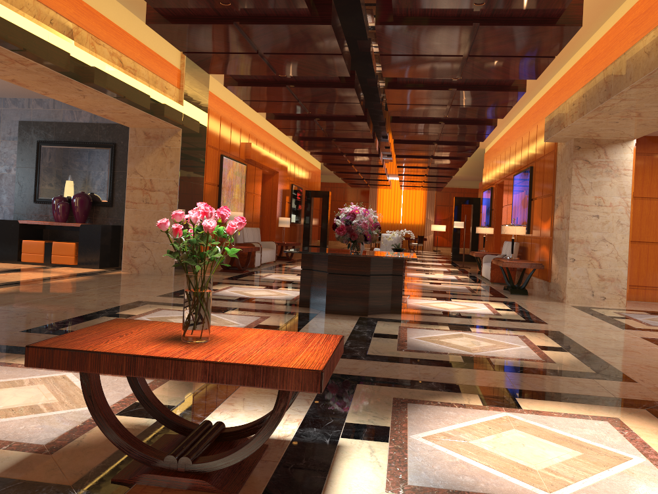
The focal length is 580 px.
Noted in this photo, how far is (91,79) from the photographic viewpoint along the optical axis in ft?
25.0

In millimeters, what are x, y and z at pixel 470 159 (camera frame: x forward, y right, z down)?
(24130, 5912, -3641)

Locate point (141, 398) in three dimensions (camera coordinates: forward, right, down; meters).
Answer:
(2.75, -0.87, 0.71)

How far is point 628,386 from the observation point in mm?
4323

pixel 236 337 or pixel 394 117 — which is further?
pixel 394 117

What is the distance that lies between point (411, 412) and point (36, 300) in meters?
5.33

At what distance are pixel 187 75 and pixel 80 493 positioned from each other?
9.73 m

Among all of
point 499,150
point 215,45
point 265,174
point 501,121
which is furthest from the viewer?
point 265,174

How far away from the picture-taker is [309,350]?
8.00 feet

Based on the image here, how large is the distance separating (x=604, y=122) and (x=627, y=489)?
678 cm

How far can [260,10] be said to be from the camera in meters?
6.28

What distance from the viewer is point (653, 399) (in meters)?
4.00

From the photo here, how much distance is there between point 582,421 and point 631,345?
10.2ft

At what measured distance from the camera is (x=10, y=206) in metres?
12.4

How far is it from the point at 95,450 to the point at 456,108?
29.4 ft

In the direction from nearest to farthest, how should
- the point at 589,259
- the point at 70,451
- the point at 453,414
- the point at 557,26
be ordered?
the point at 70,451, the point at 453,414, the point at 557,26, the point at 589,259

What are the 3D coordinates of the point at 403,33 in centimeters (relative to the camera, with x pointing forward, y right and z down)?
(648, 84, -241)

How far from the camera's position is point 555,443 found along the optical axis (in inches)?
120

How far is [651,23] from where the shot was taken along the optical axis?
21.4 ft

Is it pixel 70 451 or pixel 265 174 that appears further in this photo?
pixel 265 174

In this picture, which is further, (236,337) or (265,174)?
(265,174)

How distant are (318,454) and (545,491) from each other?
3.25 ft

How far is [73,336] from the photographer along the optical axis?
248cm
